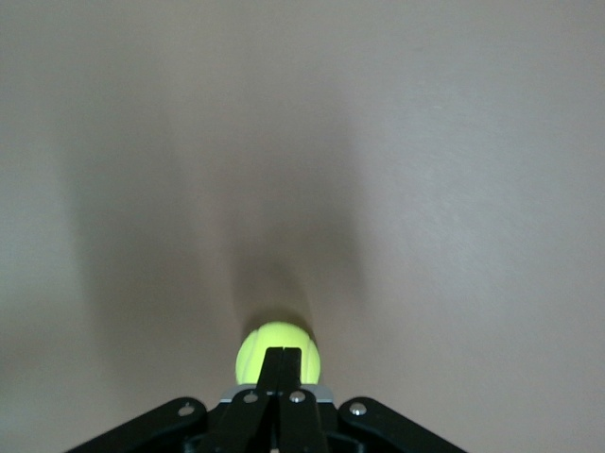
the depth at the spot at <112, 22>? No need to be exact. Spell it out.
Twelve inches

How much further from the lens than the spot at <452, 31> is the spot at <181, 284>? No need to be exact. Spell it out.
Three inches

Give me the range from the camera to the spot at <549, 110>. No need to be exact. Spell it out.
Ten inches

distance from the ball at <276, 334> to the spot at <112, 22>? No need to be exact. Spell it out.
Twelve inches

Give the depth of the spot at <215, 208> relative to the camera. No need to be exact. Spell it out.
Twelve inches

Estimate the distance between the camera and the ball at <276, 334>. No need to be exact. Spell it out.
Eleven inches

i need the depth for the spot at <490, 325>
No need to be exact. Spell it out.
Eleven inches

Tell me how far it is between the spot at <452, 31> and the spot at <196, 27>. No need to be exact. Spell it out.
Eight inches

